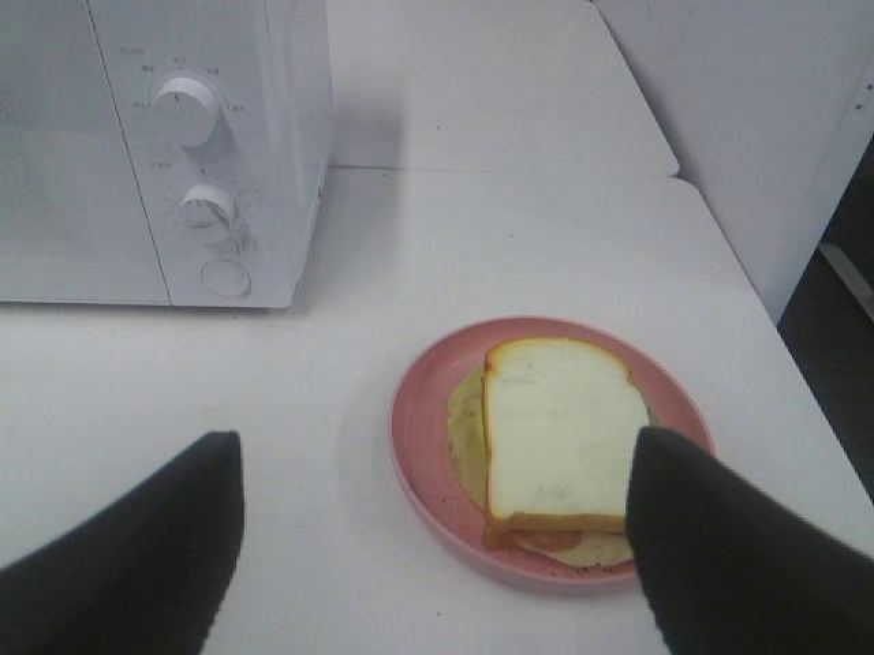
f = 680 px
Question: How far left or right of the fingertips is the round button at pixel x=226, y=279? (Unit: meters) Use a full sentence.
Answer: The side offset from the fingertips to the round button at pixel x=226, y=279 works out to 0.152 m left.

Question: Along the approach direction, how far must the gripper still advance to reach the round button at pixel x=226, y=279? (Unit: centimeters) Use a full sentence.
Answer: To be level with the round button at pixel x=226, y=279, the gripper must still advance 39.2 cm.

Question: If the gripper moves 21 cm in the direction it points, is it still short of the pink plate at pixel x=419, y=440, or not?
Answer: Yes

